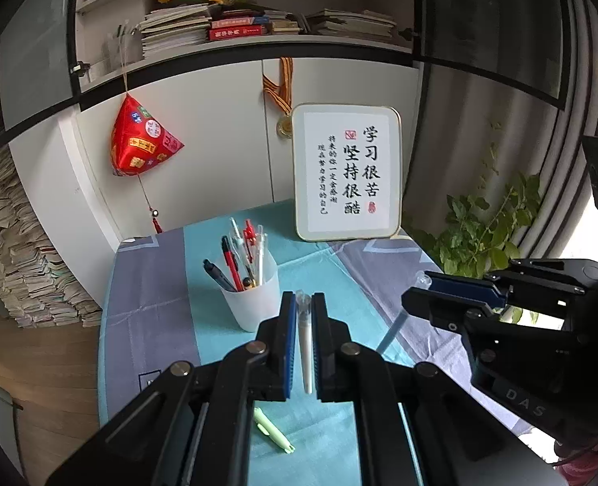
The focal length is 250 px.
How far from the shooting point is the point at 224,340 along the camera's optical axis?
0.300 metres

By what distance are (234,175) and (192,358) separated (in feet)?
1.697

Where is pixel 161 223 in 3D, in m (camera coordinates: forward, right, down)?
(0.665, -0.421, -0.058)

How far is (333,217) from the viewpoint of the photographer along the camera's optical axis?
1.381 feet

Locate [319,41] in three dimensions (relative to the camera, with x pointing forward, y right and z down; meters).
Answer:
(0.490, 0.048, -0.533)

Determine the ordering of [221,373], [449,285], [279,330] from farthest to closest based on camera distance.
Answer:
[449,285] > [279,330] > [221,373]

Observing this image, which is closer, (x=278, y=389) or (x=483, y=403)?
(x=278, y=389)

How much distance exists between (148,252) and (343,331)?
0.463 meters

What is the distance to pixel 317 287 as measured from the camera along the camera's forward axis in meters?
0.363

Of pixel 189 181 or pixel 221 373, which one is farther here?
pixel 189 181

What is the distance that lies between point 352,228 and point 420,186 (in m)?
0.632

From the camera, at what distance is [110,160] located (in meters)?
0.486

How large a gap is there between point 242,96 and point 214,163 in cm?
19.6

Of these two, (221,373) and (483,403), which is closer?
(221,373)

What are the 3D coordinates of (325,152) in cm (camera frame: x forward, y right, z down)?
(38.8, 4.3, -14.9)

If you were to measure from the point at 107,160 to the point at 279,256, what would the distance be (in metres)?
0.542

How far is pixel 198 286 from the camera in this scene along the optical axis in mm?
366

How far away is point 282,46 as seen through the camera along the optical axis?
1.565ft

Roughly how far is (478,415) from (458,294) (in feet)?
0.295

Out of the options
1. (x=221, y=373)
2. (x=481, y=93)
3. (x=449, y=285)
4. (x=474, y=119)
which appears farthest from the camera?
(x=474, y=119)

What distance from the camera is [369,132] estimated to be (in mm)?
378

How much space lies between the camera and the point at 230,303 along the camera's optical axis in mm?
268

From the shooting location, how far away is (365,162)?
1.291ft
